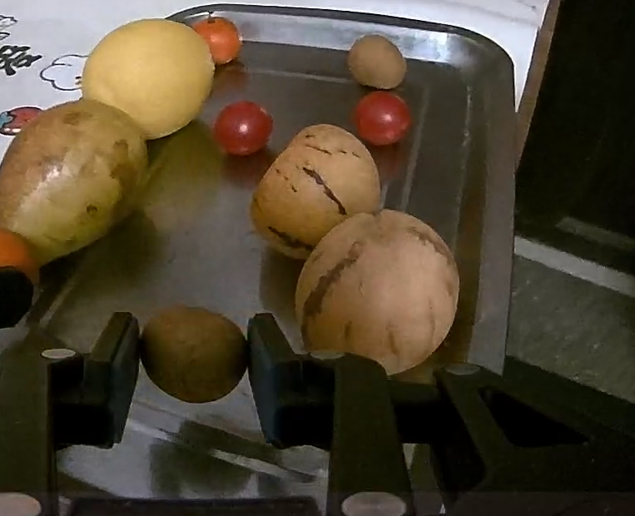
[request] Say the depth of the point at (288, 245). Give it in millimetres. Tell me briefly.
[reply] I'd estimate 213 millimeters.
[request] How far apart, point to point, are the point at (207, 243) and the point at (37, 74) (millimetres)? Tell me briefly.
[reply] 176 millimeters
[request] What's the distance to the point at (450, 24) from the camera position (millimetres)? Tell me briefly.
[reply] Around 362 millimeters.
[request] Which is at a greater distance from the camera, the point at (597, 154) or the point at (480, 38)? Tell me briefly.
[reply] The point at (597, 154) is farther.
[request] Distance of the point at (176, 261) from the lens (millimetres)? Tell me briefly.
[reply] It's roughly 230 millimeters from the lens.
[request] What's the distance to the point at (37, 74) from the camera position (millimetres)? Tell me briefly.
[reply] The camera is 322 millimeters from the point at (37, 74).
